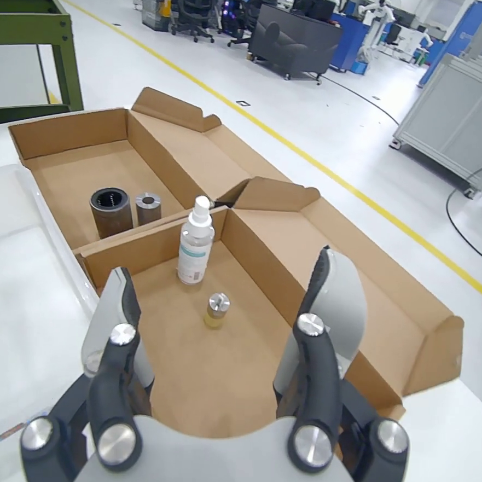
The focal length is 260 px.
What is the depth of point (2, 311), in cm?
31.4
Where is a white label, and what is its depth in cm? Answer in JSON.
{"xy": [193, 258], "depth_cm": 33.2}
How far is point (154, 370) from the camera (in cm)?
30.4
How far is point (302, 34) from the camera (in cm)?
293.1
